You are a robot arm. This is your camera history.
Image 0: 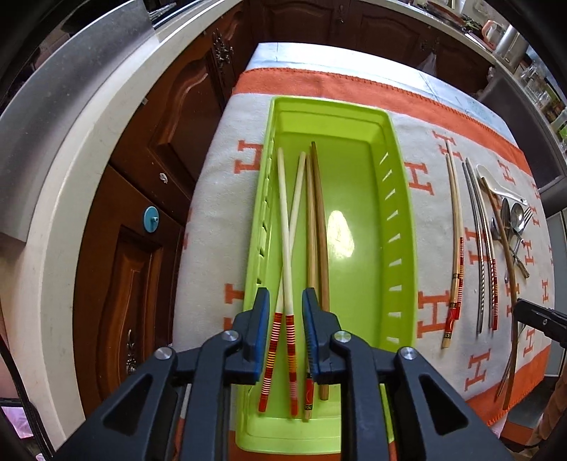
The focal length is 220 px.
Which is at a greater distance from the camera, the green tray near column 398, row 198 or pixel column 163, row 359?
The green tray near column 398, row 198.
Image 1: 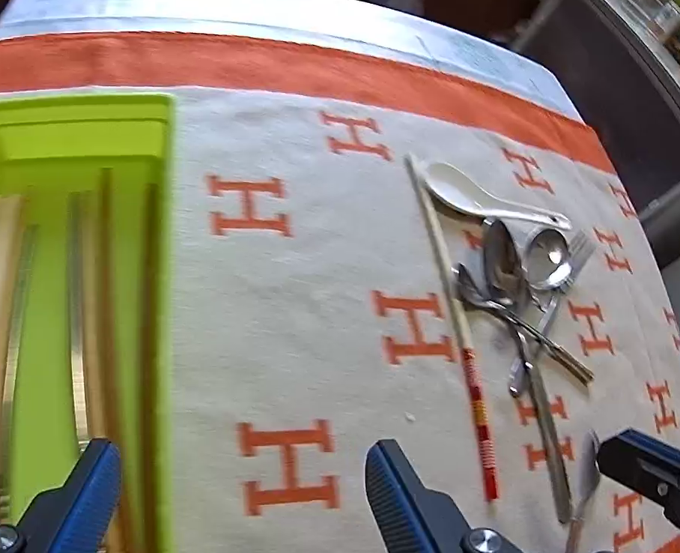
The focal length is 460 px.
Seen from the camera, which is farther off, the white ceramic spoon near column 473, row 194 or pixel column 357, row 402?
The white ceramic spoon near column 473, row 194.
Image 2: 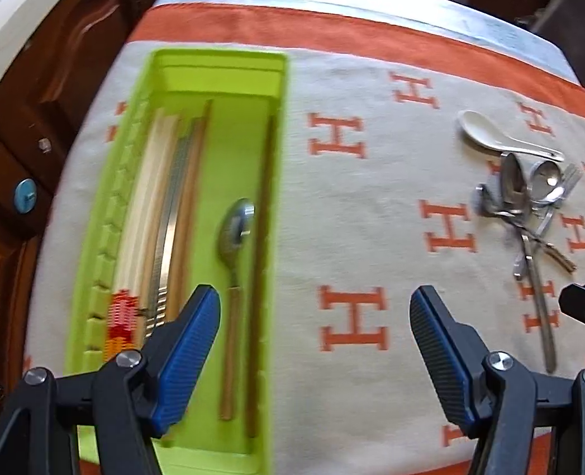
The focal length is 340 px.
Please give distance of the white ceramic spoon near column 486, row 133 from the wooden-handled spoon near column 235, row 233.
Approximately 260 mm.
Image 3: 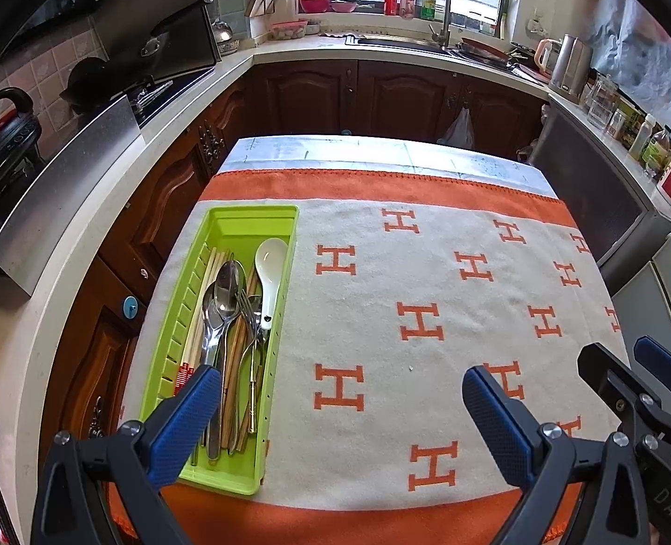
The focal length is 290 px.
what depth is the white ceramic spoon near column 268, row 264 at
Approximately 316 mm.
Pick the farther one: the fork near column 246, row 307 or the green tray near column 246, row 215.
The green tray.
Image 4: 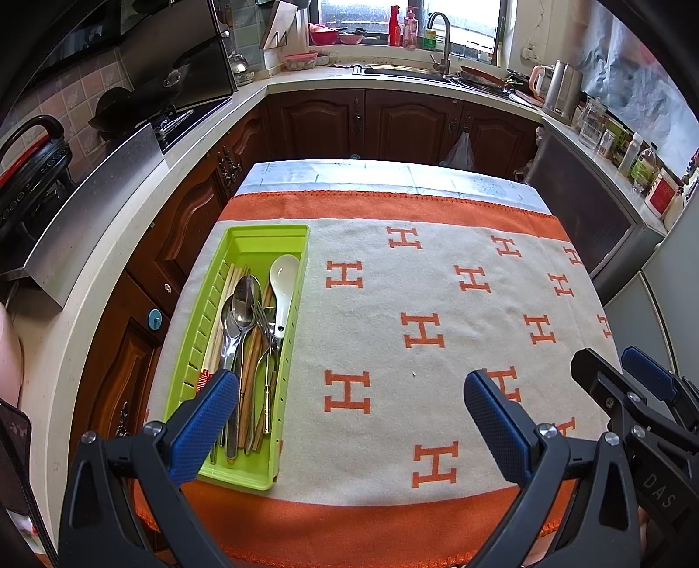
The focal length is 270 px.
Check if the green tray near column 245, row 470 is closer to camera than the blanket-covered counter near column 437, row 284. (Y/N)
Y.
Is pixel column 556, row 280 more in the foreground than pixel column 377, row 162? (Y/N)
Y.
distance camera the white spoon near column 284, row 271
Approximately 325 mm.
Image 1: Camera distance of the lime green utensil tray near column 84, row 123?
Approximately 226 mm.
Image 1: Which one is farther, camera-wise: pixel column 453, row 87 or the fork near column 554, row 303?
Pixel column 453, row 87.
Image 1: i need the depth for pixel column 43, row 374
Approximately 180 mm.
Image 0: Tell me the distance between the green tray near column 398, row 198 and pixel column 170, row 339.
Approximately 391 mm.
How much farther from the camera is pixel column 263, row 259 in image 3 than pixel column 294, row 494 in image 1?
119 mm.
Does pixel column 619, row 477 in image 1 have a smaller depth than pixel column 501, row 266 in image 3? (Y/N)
Y.
